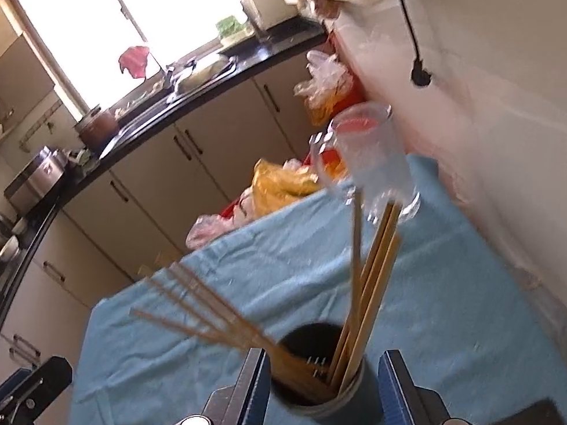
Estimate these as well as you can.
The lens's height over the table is 13.1 inches.
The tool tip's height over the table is 8.6 inches.
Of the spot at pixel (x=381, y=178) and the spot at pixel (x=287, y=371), the spot at pixel (x=381, y=178) is lower.
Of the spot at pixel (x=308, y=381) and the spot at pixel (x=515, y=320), the spot at pixel (x=308, y=381) is higher.
